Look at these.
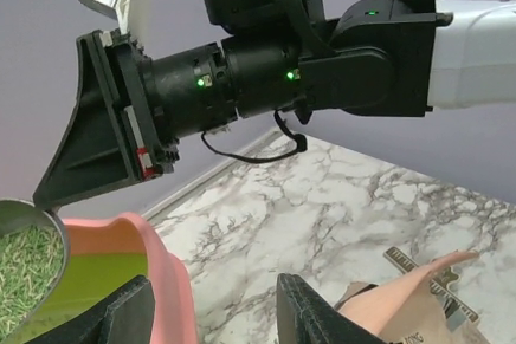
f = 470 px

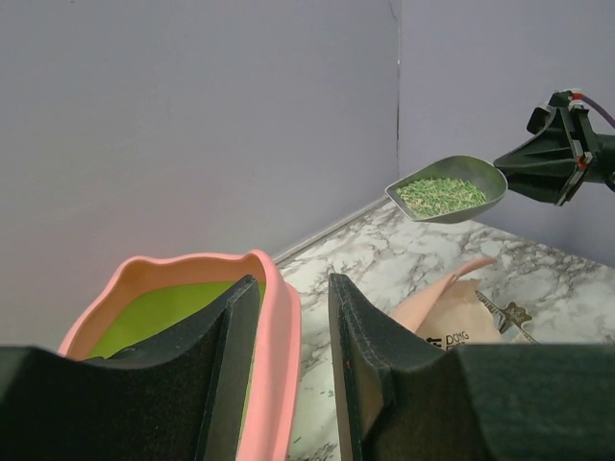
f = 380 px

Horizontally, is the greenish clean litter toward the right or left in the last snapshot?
Right.

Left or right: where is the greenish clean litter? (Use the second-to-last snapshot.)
Left.

